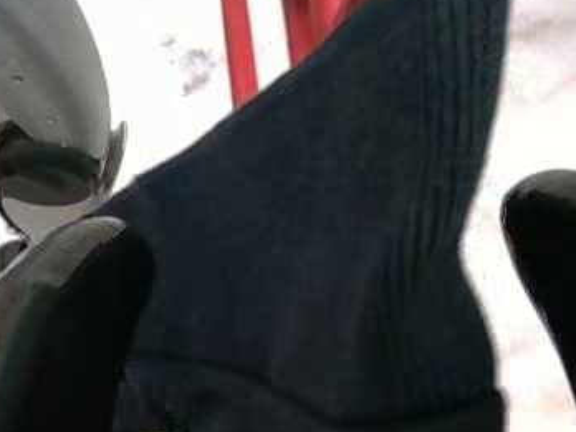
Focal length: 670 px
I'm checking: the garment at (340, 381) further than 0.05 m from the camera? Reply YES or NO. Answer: YES
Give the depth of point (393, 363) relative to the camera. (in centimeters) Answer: Its depth is about 8.1 cm.
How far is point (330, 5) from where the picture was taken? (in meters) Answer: Roughly 0.133 m.
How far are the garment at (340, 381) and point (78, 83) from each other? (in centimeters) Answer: Around 33.6 cm, point to point.
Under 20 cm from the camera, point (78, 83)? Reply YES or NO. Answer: NO
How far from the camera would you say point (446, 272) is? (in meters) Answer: 0.079 m.
